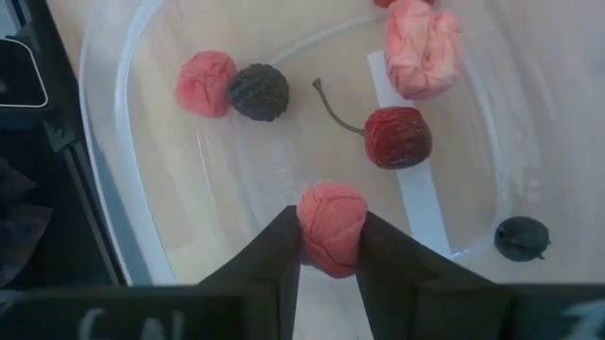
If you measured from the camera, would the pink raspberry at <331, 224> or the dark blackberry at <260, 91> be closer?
the pink raspberry
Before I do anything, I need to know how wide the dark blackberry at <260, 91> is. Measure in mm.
approximately 23 mm
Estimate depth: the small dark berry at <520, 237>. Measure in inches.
approximately 4.1 in
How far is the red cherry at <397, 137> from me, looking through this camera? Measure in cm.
approximately 10.3 cm
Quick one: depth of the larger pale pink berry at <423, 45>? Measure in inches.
approximately 3.5 in
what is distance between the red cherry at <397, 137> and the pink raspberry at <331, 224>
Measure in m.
approximately 0.038 m
